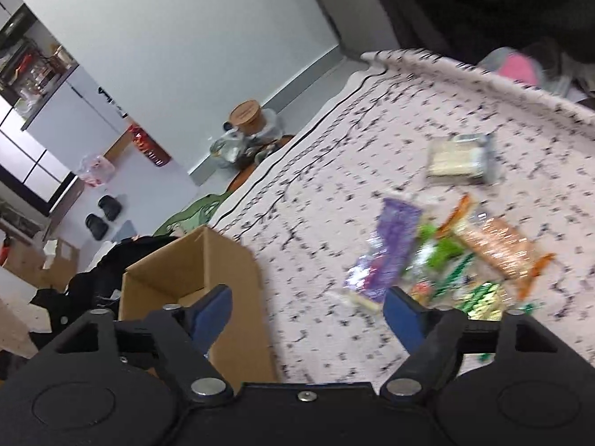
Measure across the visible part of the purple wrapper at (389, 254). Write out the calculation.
Real size ≈ 4.1 cm
Opposite edges: (368, 244), (407, 263)
Apparent size = √((407 - 368)² + (263 - 244)²) = 43 px
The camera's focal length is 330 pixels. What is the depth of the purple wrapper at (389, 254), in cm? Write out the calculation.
Distance = focal length · real size / apparent size = 330 · 4.1 / 43 = 31.5 cm
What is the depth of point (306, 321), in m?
0.34
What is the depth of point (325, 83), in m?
1.44
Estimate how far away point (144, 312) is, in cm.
37.8
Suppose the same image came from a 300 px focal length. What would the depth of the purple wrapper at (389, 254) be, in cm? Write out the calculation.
Distance = focal length · real size / apparent size = 300 · 4.1 / 43 = 28.6 cm
